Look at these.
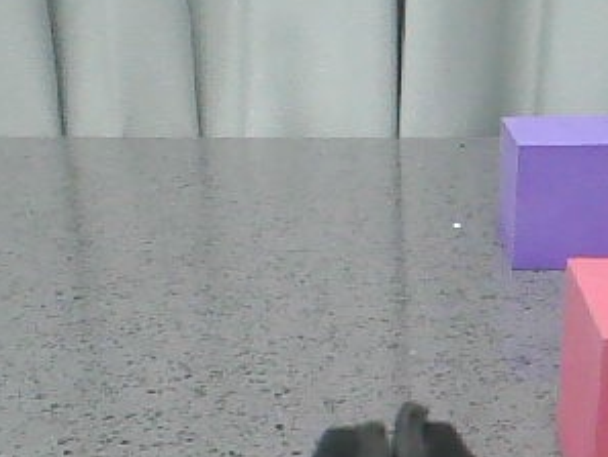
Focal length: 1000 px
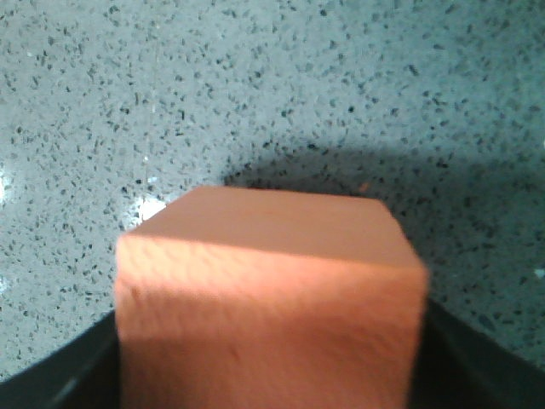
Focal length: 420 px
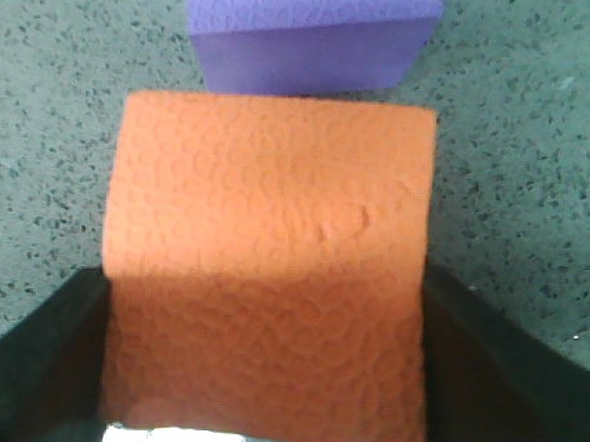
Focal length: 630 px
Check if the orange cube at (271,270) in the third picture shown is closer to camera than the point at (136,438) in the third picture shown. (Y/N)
Y
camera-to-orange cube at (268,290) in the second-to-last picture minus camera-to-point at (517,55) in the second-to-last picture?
-4.1cm
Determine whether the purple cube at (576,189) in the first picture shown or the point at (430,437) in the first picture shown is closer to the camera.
The point at (430,437) in the first picture shown
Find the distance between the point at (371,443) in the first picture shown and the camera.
11.2cm
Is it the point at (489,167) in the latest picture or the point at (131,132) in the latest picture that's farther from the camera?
The point at (489,167) in the latest picture
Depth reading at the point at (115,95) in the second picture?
15.6cm
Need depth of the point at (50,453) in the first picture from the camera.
32.0cm
